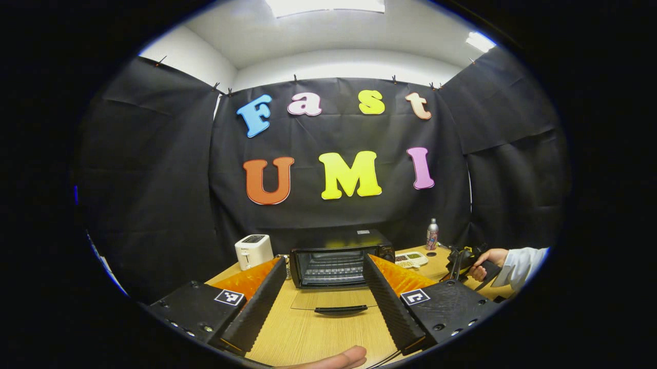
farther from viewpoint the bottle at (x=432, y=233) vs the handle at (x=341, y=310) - The bottle.
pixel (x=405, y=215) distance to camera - 82.6 cm.
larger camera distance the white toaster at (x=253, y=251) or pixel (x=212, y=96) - Pixel (x=212, y=96).
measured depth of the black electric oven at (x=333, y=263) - 59.7 cm.
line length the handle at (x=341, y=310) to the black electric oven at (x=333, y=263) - 27.9 cm.
